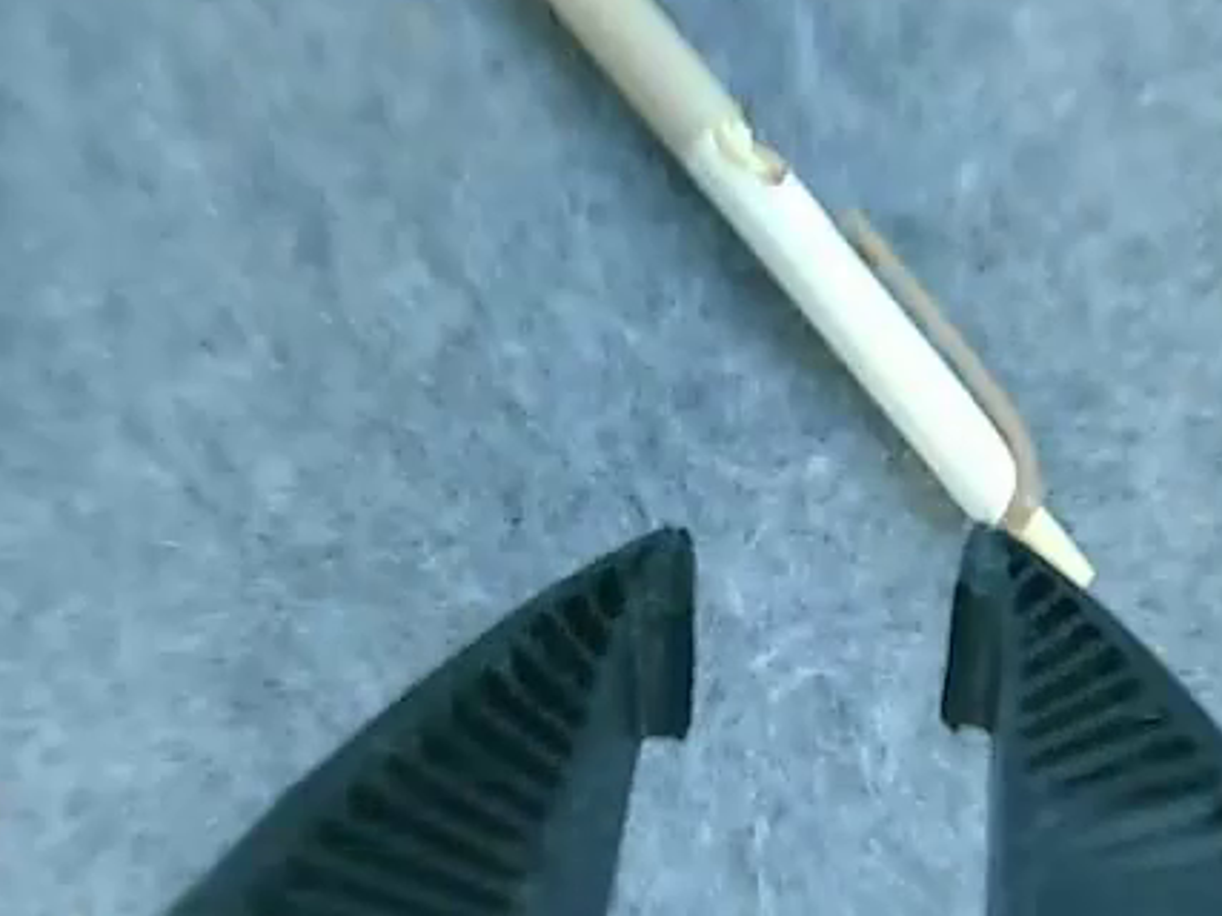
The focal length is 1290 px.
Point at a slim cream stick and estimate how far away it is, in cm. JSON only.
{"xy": [613, 15], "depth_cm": 17.5}
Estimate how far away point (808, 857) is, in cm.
16.9
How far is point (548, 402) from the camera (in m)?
0.18
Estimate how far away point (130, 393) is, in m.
0.18
